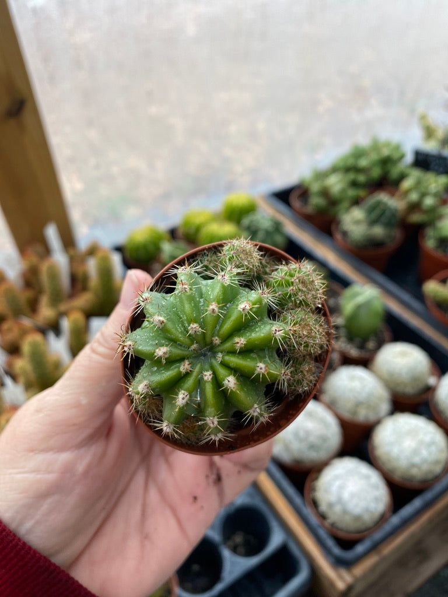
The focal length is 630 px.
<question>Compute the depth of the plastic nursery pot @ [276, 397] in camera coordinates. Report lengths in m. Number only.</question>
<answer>0.258</answer>
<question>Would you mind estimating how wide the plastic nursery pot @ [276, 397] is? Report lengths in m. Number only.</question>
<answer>0.085</answer>
